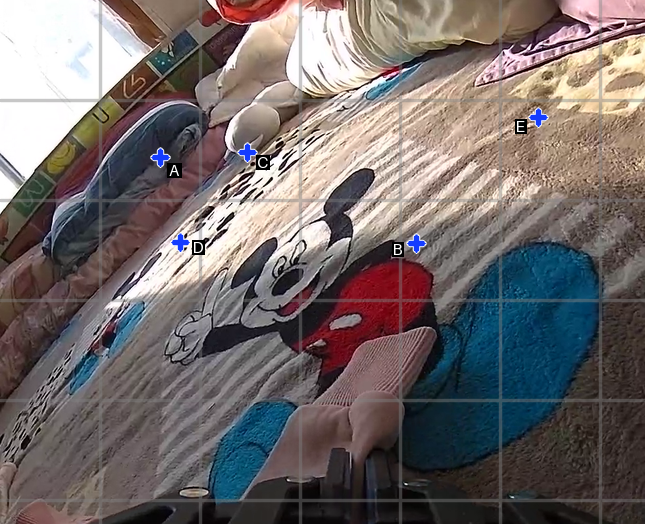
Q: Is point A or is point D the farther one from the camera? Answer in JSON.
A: {"estimate": "point A"}
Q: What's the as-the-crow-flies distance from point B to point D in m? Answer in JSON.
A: {"estimate_m": 0.579}
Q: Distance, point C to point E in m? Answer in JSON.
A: {"estimate_m": 0.677}
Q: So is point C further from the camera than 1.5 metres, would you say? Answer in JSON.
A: {"estimate": false}
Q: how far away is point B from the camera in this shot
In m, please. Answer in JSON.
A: {"estimate_m": 0.283}
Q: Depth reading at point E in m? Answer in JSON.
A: {"estimate_m": 0.307}
